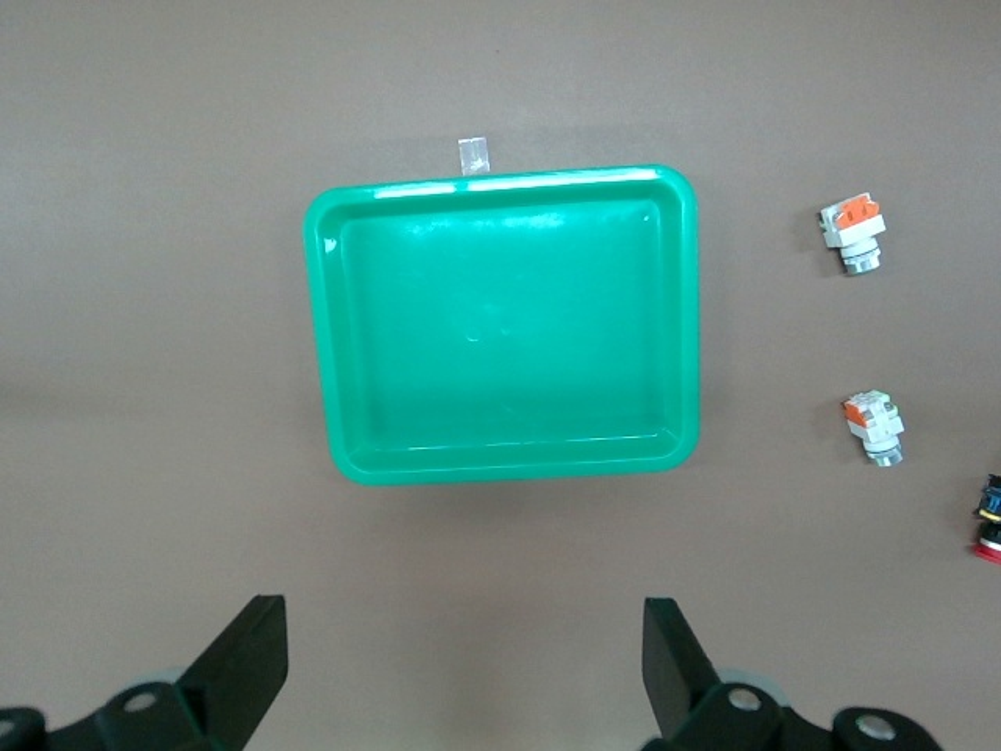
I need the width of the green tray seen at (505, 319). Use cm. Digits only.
33.3
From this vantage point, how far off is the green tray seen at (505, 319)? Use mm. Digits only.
559
